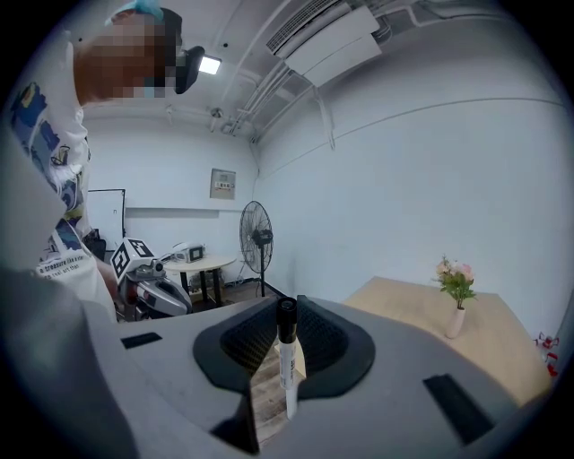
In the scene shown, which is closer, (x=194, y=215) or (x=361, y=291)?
(x=361, y=291)

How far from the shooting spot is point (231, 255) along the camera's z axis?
2503 millimetres

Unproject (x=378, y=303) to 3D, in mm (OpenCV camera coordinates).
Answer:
(486, 404, 599)

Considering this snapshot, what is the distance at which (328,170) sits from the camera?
4.514 feet

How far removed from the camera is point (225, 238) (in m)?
2.438

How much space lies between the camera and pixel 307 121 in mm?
1575

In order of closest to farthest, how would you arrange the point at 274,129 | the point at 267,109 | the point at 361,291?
the point at 361,291 < the point at 267,109 < the point at 274,129

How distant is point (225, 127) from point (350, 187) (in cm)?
250.8

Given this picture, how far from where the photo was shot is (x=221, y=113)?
4.993 ft

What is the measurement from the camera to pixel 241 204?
2573mm

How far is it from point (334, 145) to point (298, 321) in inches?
64.14

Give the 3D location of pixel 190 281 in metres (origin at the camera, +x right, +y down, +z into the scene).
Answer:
(-1.665, 0.887, 1.927)

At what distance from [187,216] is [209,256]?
95.6 cm

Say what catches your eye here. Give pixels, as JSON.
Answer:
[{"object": "pen", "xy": [285, 359]}]

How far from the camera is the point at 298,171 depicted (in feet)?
5.777

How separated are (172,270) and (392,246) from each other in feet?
6.626

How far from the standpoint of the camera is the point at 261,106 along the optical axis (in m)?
1.698

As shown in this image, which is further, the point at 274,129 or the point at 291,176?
the point at 274,129
